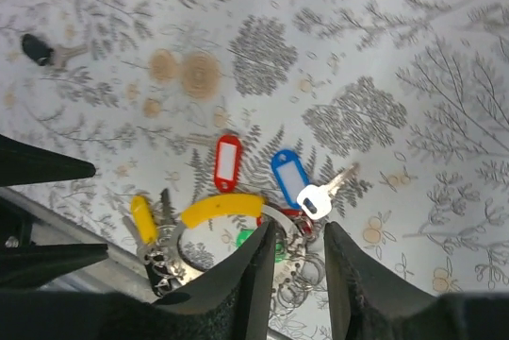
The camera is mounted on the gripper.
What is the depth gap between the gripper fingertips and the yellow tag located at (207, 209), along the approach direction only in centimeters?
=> 10.1 cm.
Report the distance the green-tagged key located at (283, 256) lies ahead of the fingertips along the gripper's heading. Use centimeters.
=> 6.3 cm.
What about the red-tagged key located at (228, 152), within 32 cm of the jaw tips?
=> Yes.
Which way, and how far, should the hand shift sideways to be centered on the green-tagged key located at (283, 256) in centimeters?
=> Left 1.5 cm.
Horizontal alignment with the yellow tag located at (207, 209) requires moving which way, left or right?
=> Left.
